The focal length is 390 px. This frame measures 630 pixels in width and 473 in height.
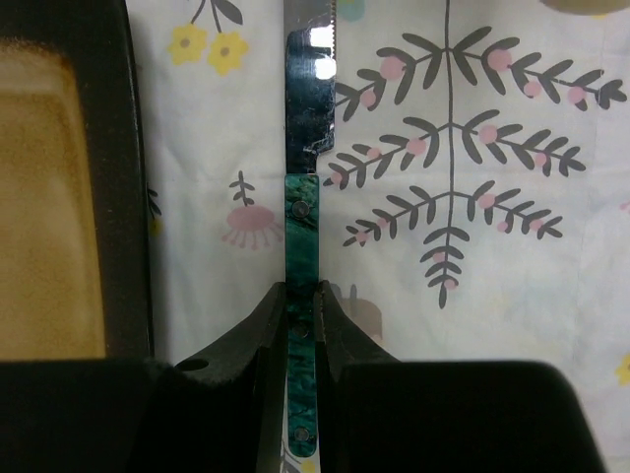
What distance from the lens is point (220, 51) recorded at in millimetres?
136

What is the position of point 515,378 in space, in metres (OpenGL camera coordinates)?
(0.017, -0.012, -0.032)

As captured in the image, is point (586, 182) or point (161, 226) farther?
point (161, 226)

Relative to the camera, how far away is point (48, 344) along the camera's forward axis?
165 millimetres

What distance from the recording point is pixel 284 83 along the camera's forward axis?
0.135 m

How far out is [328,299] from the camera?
12.1cm

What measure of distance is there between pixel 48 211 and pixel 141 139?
0.057 metres

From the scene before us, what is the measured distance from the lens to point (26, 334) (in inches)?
6.51

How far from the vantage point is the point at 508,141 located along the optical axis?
131 millimetres

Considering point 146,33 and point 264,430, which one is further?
point 146,33

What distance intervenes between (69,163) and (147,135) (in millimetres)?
32

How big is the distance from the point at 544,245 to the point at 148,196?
14.7cm

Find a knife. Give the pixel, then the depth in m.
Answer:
[300, 227], 0.143 m

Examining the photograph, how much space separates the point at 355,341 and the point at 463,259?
0.071m

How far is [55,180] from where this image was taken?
15.0 cm

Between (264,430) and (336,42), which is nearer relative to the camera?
(264,430)

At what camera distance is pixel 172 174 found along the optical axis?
14.7 cm

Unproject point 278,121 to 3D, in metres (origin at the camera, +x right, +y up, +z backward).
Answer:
(-0.014, 0.042, -0.139)
